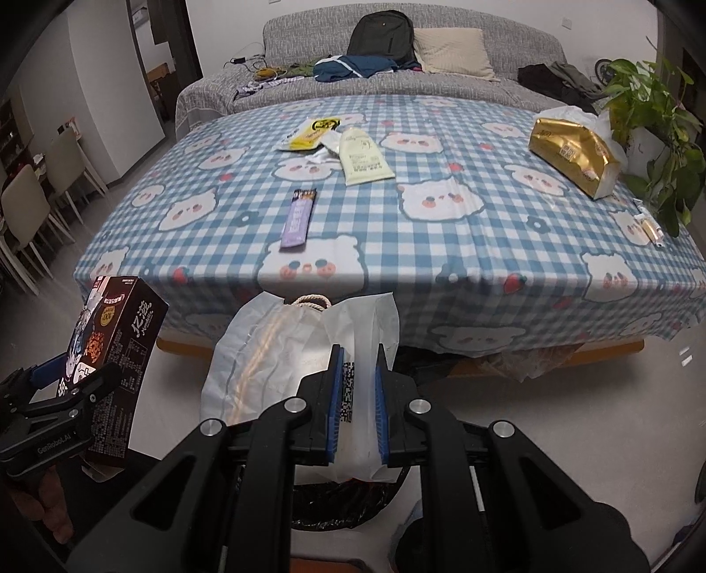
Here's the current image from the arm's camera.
Question: Which is the closer of the two, the cream pouch seen at (363, 157) or the yellow packet seen at (316, 132)?
Answer: Closer: the cream pouch

Question: The checked tablecloth seen at (441, 229) is less than 160 mm from camera, true? True or false?
Answer: false

Question: point (158, 373) or the gold tissue pack seen at (573, 152) nearer to camera
Answer: Going with the gold tissue pack seen at (573, 152).

Question: What's the z-distance of the black-lined trash bin seen at (335, 503) from the camera? Answer in mm.
Answer: 315 mm, roughly.

